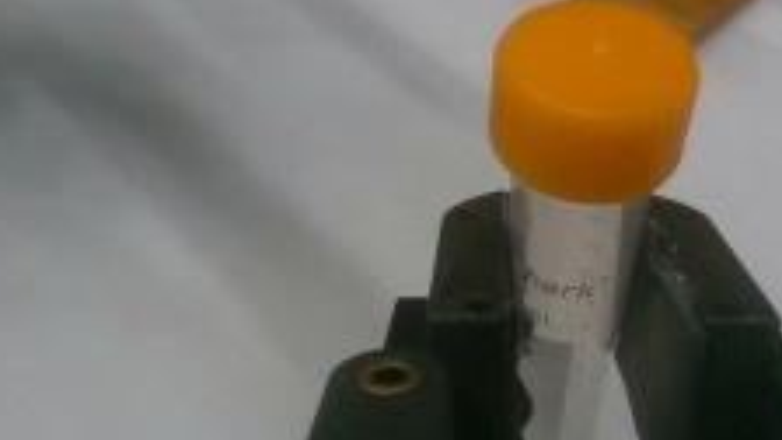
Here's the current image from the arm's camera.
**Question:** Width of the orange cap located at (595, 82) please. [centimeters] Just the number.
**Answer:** 1.6

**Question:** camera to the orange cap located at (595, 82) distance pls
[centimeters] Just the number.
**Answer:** 6.0

